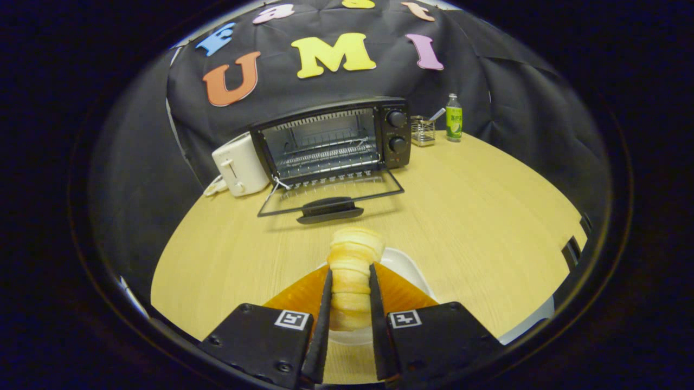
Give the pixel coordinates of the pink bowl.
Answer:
I can't spot any pink bowl.
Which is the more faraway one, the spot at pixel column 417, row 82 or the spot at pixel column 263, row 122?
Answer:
The spot at pixel column 417, row 82.
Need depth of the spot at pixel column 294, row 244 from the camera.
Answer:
27.6 cm.
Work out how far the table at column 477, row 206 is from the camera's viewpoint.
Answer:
26.8 cm.
